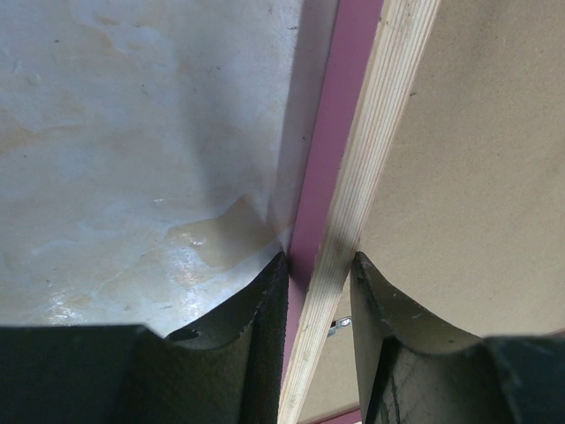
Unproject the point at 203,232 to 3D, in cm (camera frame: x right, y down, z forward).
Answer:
(-2.6, 0.7, 13.0)

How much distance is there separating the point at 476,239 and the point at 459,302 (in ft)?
0.180

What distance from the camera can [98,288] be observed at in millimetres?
131

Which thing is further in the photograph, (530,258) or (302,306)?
(530,258)

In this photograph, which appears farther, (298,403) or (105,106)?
(298,403)

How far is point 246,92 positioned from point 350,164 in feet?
0.119

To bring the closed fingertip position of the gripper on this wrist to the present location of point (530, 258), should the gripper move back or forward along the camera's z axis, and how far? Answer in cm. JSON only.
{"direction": "forward", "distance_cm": 7.0}

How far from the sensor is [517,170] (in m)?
0.161

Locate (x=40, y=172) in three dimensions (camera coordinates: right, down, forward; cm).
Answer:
(-6.1, -1.0, 10.2)

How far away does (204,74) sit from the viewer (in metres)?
0.098

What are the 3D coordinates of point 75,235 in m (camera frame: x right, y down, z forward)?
(-0.059, 0.007, 0.116)

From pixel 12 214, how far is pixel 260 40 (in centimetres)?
7.9

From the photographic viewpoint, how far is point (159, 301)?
5.67 inches

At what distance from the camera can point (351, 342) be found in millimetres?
201

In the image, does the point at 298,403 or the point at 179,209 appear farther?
the point at 298,403

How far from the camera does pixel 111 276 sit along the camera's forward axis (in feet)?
0.424

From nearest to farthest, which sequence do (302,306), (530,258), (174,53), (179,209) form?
(174,53)
(179,209)
(302,306)
(530,258)

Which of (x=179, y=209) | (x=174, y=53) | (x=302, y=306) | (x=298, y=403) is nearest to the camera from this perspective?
(x=174, y=53)

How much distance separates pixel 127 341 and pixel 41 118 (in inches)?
3.12

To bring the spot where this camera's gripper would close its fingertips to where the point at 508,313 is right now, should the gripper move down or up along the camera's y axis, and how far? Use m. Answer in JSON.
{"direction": "down", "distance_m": 0.054}

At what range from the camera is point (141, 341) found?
0.036 metres

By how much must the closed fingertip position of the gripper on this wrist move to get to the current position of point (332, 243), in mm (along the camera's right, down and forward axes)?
(3, -8, -17)

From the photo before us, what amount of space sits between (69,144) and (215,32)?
4.5cm

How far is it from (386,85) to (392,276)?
10.3 centimetres

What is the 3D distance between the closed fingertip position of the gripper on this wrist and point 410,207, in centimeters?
4.3

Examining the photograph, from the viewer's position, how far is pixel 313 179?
125mm

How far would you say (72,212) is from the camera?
0.111 metres
